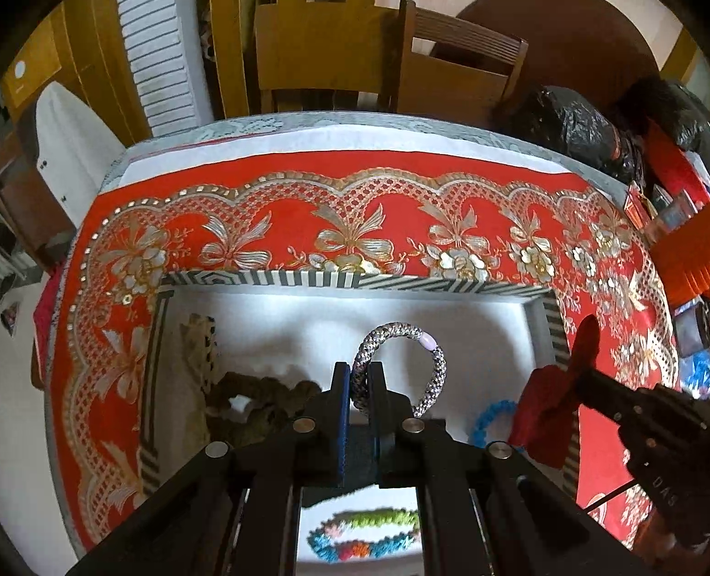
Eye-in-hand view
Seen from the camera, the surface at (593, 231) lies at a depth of 13 inches.
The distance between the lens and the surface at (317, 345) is 8 inches.
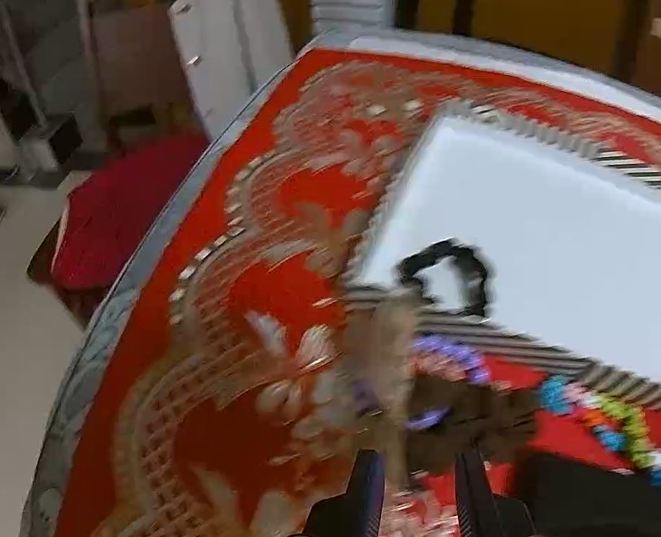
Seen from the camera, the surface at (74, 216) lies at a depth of 34 inches.
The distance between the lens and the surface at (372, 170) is 14 inches.
